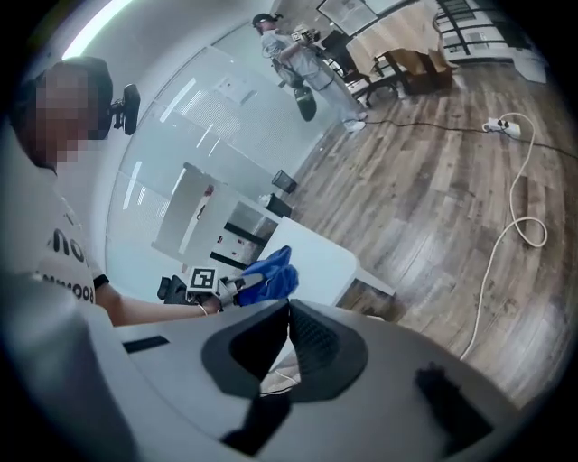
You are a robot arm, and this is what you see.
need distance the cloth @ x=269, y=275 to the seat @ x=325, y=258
16.8 centimeters
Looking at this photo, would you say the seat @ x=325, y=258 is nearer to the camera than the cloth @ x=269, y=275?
yes
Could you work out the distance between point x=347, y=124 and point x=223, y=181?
167.6 centimeters
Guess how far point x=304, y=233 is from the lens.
39.9 centimeters
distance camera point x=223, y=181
166.2 centimeters
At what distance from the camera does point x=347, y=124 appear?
122.1 centimeters
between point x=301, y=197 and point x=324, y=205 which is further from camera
point x=301, y=197
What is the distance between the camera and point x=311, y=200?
129.4 centimeters
